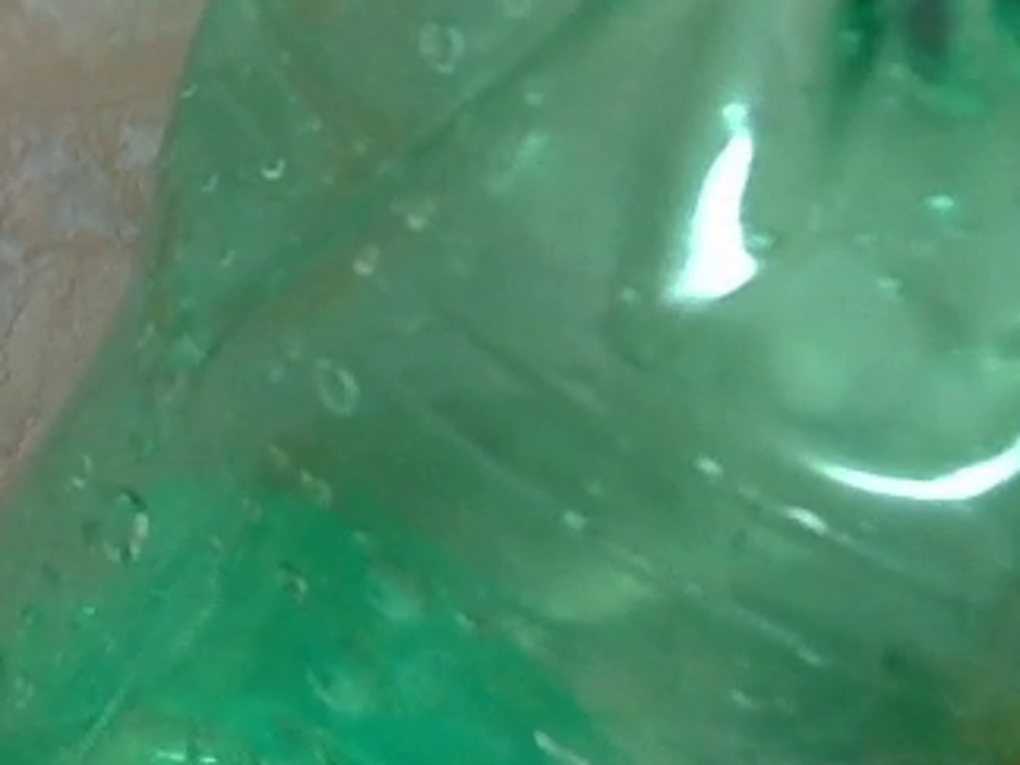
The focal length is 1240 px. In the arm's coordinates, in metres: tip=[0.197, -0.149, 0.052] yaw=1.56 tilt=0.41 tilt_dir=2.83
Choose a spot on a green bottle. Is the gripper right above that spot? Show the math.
Green bottle: pixel (604, 456)
Going straight down, the gripper lands at: (345, 707)
Error right in the image ≈ 0.008 m
Error up in the image ≈ 0.027 m
Image right, in the arm's axes = (cos(yaw), sin(yaw)) = (cos(1.56), sin(1.56)) = (0.011, 1.000)
Image up, in the arm's axes = (-sin(yaw), cos(yaw)) = (-1.000, 0.011)
Move = error right · image right + error up · image up = 0.008 · (0.011, 1.000) + 0.027 · (-1.000, 0.011) = (-0.027, 0.008) m
Goal = tip + move = (0.197, -0.149) + (-0.027, 0.008) = (0.170, -0.141) m
Length of the move = √((-0.027)² + 0.008²) = 0.028 m
Lined up (within 0.02 m)? 0.028 ≥ 0.02, so no
